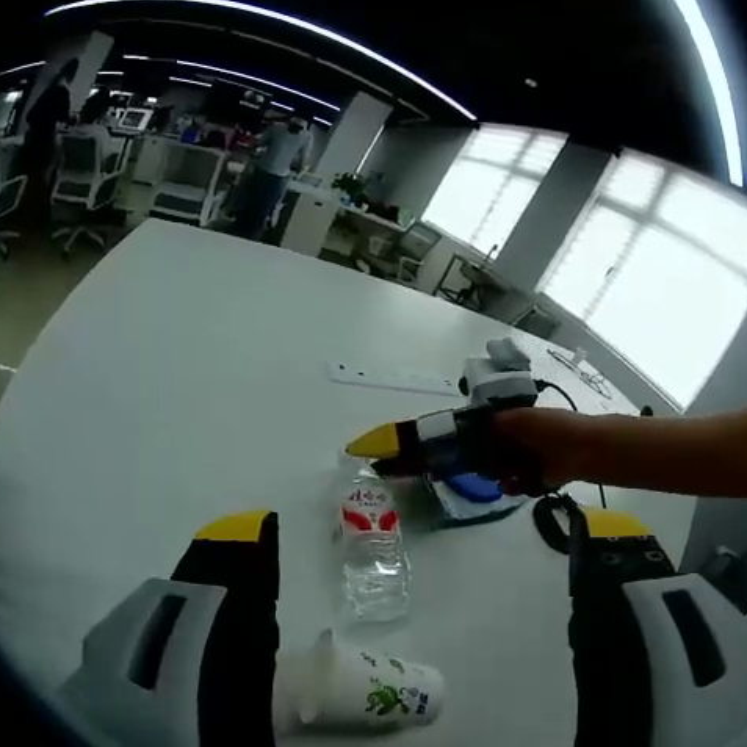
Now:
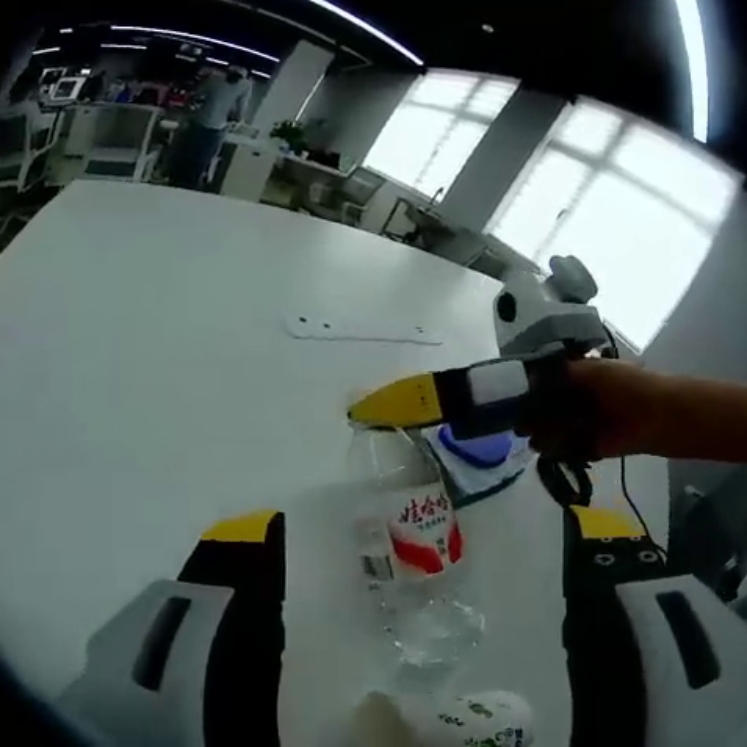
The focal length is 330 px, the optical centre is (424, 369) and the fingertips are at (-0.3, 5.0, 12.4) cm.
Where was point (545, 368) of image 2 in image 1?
[475, 418]
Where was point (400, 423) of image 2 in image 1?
[376, 457]
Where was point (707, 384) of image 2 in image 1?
[645, 422]
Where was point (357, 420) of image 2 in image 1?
[354, 455]
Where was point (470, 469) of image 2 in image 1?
[462, 500]
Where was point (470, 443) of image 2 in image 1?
[468, 480]
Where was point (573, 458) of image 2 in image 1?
[532, 488]
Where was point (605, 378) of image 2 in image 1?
[525, 422]
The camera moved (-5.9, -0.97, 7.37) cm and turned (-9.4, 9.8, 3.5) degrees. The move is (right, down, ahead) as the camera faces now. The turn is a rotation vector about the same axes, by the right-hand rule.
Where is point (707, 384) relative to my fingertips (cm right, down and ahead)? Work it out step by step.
Match in image 1: (645, 422)
Lens distortion: too large to triangulate
Depth by eye ≈ 18.9 cm
Right of the camera ≈ 22.3 cm
Down from the camera ≈ 1.2 cm
Offset = (right, down, depth) − fingertips = (22.3, 1.2, 18.9) − (-0.3, 5.0, 12.4) = (22.6, -3.8, 6.5) cm
Between the fingers? no
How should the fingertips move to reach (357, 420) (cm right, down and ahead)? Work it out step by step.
Match in image 1: (354, 455)
Lens distortion: small
Corrected for the turn = (354, 455) rotated by (9.4, -9.8, -3.5) degrees = (299, 408)
Shift in x = 299 − 357 = -58 px
Pixels from centre = 299 − 424 = -125 px
Depth = (focal length × move right − pixels from centre × move ahead) ÷ shift = (330 × (-5.9) − (-125) × 7.37) ÷ (-58) = (-1947 − (-921.25)) ÷ (-58) = -1025.75 ÷ (-58) = 17.7 cm
Right of the camera = (x − centre x) × depth ÷ focal length = (357 − 424) × 17.7 ÷ 330 = -3.6 cm
Down from the camera = (y − centre y) × depth ÷ focal length = (420 − 369) × 17.7 ÷ 330 = 2.7 cm
Offset = (right, down, depth) − fingertips = (-3.6, 2.7, 17.7) − (-0.3, 5.0, 12.4) = (-3.3, -2.3, 5.3) cm
Between the fingers? no
